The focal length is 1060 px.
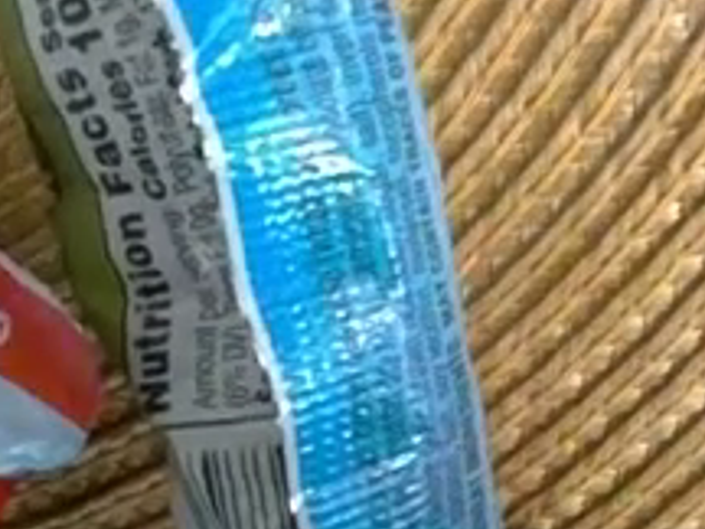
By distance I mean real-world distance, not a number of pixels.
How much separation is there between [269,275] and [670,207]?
0.049 meters

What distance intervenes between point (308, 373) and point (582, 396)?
4.2cm

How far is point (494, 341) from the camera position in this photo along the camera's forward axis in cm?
10.9

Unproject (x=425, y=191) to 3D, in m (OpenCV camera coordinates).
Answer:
(0.005, -0.005, 0.084)

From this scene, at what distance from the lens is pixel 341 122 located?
0.079m

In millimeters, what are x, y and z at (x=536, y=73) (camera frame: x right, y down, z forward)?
(17, -18, 106)

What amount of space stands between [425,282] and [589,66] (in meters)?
0.034

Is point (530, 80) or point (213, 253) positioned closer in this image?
point (213, 253)

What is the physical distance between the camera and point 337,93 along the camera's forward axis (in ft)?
0.258

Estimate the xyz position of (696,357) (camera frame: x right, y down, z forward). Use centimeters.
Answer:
(3.4, 1.0, 11.1)

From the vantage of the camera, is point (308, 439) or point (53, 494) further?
point (53, 494)

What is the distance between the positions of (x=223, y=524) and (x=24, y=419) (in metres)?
0.019

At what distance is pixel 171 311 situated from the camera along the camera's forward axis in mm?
78

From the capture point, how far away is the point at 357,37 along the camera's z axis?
0.080 m

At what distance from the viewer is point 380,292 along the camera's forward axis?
8.1cm

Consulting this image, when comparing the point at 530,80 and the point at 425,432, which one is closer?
the point at 425,432

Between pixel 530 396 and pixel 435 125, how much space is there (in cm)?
2.9

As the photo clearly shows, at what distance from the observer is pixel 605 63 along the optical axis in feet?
0.351

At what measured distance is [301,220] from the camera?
77mm

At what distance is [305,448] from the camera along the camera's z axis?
79mm
